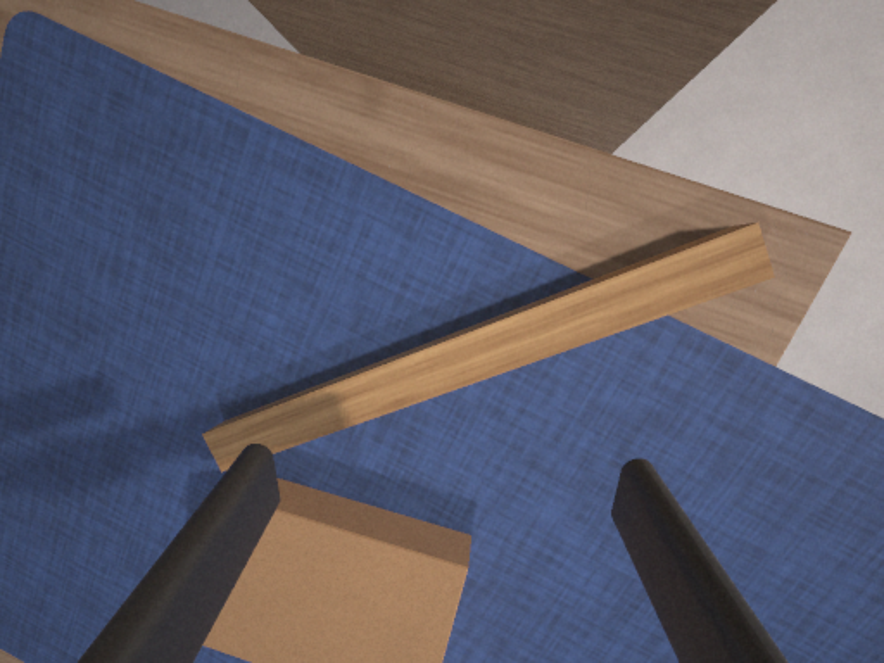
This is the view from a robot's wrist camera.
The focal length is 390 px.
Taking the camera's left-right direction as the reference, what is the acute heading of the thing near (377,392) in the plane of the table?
23 deg
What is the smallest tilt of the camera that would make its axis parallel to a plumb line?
13 deg
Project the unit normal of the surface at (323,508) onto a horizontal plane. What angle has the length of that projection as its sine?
90 deg
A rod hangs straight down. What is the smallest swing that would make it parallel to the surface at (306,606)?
90 deg
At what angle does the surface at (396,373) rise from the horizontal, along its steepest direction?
1 deg
